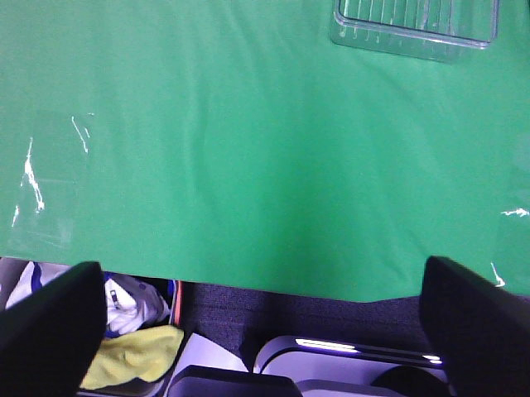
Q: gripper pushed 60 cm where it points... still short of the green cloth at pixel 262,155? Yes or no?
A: No.
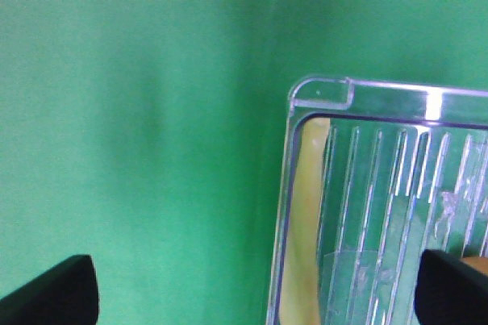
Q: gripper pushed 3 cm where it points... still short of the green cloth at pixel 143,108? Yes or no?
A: Yes.
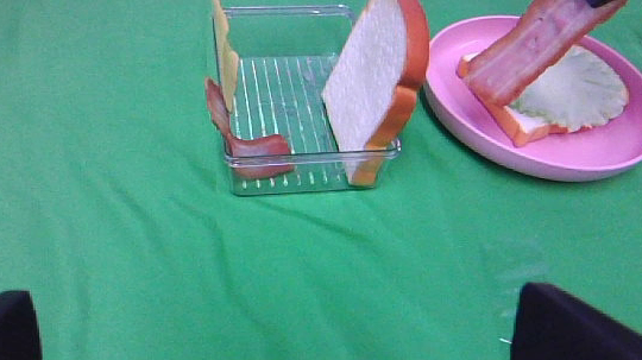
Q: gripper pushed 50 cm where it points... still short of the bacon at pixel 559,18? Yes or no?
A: No.
